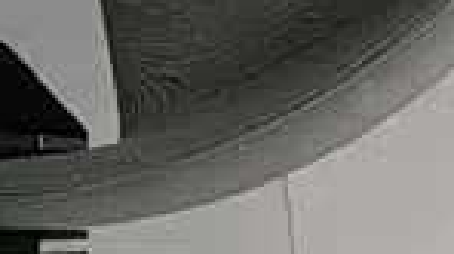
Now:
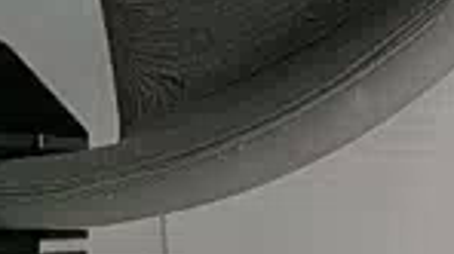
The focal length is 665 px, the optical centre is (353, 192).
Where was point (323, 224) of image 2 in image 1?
[434, 127]
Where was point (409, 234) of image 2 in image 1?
out of view
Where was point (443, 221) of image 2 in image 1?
out of view
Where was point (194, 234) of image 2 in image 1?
hidden
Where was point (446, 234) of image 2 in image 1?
out of view
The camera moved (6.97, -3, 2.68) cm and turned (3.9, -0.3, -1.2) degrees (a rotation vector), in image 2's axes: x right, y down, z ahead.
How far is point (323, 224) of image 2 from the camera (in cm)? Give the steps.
Match in image 1: (434, 127)
Lens distortion: small
With the camera's turn undone = (434, 127) rotated by (-3.9, 0.3, 1.2) degrees = (438, 174)
Shift in x = 438 - 323 = 115 px
Pixels from centre = 438 - 353 = 85 px
Depth = (focal length · move right - pixels from centre · move ahead) / shift = (665 · 6.97 - 85 · 2.68) / 115 = (4635.05 - 227.8) / 115 = 4407.25 / 115 = 38.3 cm
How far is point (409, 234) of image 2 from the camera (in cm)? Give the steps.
Match in image 1: out of view, so can't triangulate
Depth by eye ≈ 37.9 cm
